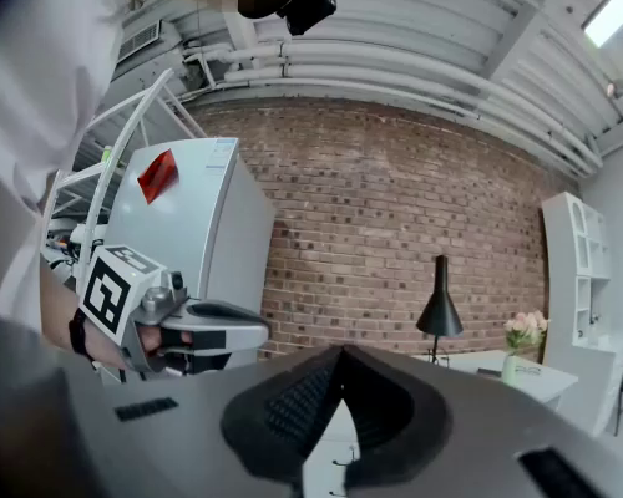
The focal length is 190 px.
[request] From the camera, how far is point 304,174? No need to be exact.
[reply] 46 in
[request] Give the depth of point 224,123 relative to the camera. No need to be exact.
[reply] 53 in
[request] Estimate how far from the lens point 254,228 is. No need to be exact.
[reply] 33 in
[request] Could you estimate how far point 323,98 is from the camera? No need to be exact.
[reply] 51 in
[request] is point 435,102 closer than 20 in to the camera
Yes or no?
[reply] no
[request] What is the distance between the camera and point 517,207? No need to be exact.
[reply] 38 in
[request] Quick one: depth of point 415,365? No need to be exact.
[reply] 3 in
